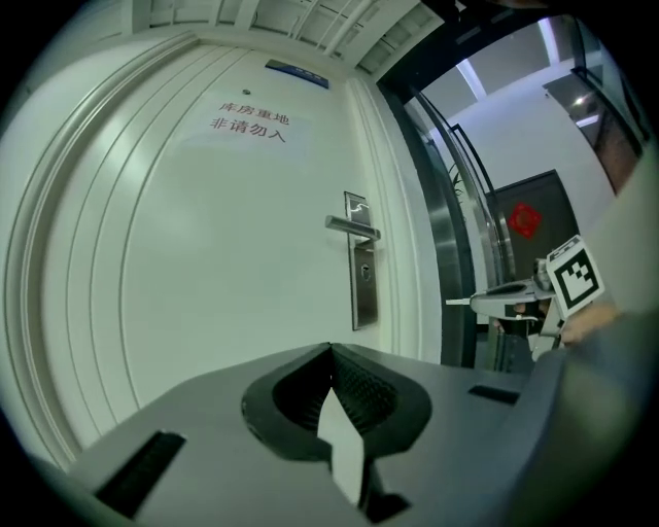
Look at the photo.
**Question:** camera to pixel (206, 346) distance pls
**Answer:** Approximately 18.5 cm

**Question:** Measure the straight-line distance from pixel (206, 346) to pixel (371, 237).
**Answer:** Approximately 35.1 cm

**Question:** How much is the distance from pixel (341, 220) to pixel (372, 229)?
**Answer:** Approximately 7.5 cm

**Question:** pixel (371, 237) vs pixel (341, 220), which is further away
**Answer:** Pixel (371, 237)

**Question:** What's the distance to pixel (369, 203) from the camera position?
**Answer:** Approximately 42.1 cm

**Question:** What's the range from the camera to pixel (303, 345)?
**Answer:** Approximately 26.2 cm

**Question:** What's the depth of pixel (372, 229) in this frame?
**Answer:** Approximately 30.1 cm

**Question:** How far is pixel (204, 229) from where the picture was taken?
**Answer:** Approximately 21.4 cm

